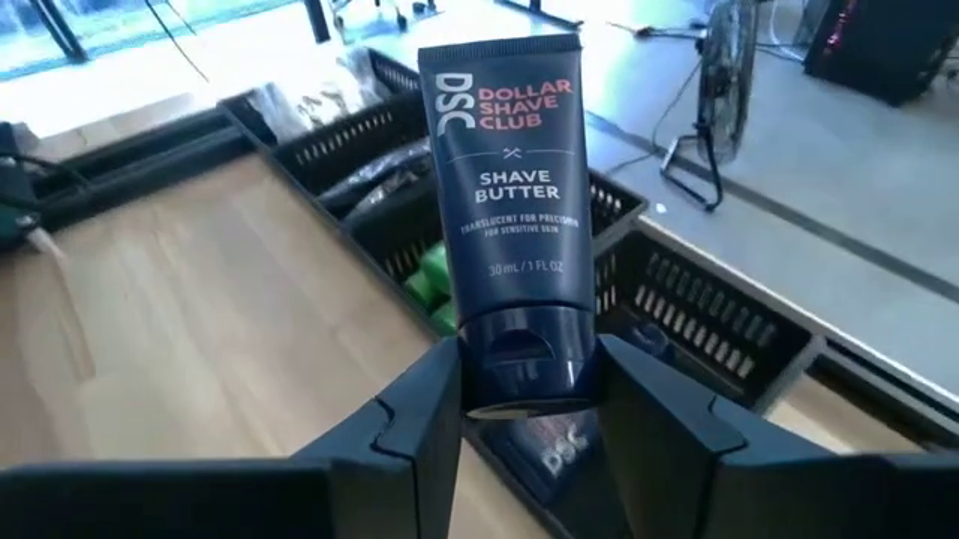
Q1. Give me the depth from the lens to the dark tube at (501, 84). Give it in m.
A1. 0.103 metres

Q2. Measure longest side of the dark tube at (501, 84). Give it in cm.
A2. 7.8 centimetres

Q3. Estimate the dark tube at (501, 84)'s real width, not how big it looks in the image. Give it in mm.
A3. 31 millimetres

